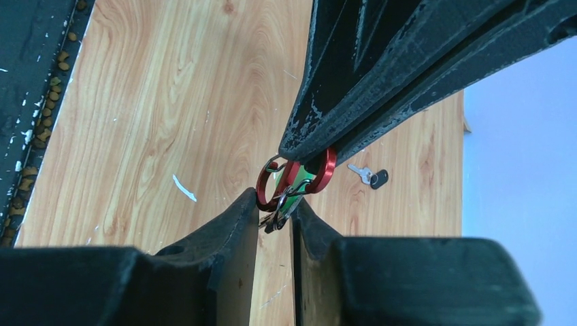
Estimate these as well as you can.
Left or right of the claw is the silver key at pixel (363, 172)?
Right, judging by the image.
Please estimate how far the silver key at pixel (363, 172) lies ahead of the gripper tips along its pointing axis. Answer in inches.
Around 7.4 in forward.
